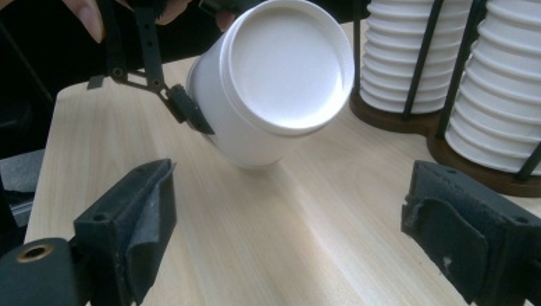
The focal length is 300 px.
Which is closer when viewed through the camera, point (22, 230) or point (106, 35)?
point (106, 35)

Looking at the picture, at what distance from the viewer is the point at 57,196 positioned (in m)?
0.25

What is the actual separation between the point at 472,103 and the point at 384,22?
9.6 centimetres

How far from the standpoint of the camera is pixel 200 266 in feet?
0.62

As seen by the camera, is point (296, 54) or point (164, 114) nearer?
point (296, 54)

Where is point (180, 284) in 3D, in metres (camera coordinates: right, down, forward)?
(-0.055, 0.079, 0.180)

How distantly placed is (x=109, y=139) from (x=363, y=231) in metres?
0.27

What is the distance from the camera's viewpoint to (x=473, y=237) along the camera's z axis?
2.75 inches

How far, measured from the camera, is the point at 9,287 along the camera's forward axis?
0.162 ft

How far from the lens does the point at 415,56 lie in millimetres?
255

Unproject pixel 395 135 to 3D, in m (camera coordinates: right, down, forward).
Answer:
(0.117, -0.016, 0.286)

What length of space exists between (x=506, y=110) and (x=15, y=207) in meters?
1.50

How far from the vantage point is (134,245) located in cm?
6.6

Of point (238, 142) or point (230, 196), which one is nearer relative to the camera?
point (238, 142)

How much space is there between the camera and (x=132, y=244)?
0.216 feet

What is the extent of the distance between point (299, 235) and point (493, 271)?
0.14m

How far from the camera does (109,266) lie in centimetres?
6.2
